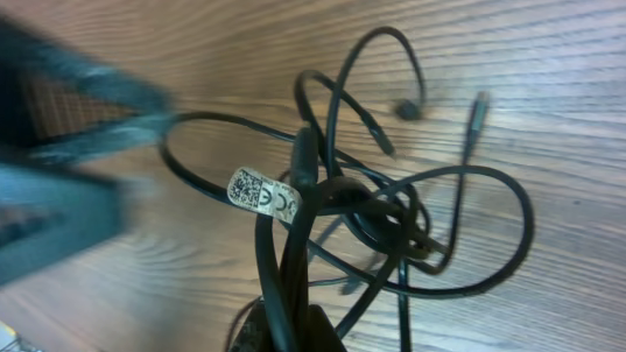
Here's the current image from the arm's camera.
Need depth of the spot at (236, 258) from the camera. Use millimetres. It's 388 mm away.
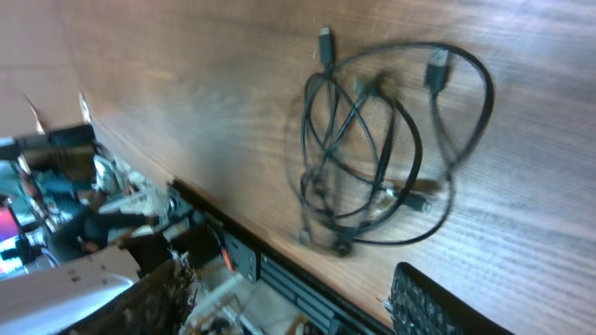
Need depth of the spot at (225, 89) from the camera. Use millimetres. It's 385 mm away.
